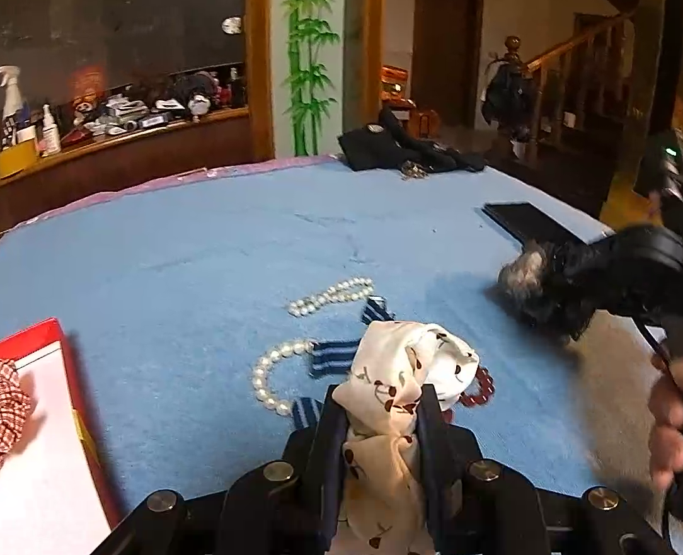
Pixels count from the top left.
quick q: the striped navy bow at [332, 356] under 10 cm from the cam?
no
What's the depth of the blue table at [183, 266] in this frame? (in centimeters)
37.5 cm
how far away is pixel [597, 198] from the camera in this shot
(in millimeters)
1991 mm
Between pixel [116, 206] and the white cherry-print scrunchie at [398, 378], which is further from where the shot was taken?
pixel [116, 206]
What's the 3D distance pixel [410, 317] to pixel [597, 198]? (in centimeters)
233.9 cm
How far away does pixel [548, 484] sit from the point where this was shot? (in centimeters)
16.7 cm
